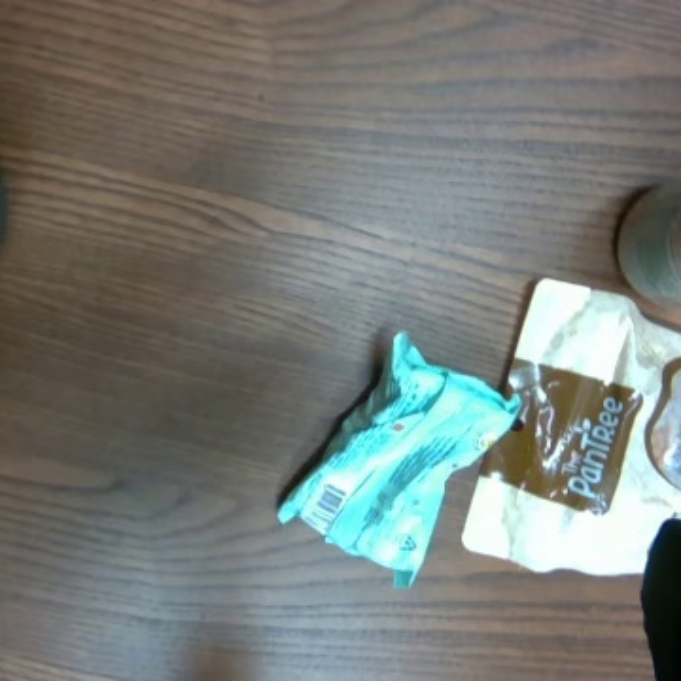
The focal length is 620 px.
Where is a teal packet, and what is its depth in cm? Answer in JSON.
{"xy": [432, 419], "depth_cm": 30.8}
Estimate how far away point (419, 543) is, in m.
0.318
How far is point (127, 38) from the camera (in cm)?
31.4
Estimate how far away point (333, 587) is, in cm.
35.2
